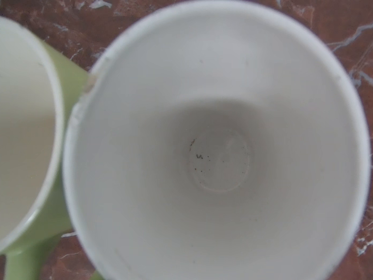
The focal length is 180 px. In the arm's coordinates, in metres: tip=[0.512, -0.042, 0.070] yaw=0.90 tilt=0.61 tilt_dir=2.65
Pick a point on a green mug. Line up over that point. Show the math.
Green mug: pixel (5, 139)
Where the gripper would land: (221, 232)
Gap right in the image ≈ -0.113 m
Gap up in the image ≈ 0.061 m
Image right, in the arm's axes = (cos(yaw), sin(yaw)) = (cos(0.90), sin(0.90)) = (0.622, 0.783)
Image up, in the arm's axes = (-sin(yaw), cos(yaw)) = (-0.783, 0.622)
Move = gap right × image right + gap up × image up = -0.113 × (0.622, 0.783) + 0.061 × (-0.783, 0.622) = (-0.118, -0.051) m
Goal = tip + move = (0.512, -0.042) + (-0.118, -0.051) = (0.394, -0.093) m
Distance to move = √((-0.118)² + (-0.051)²) = 0.129 m
Lined up already (within 0.02 m)? 0.129 ≥ 0.02, so no
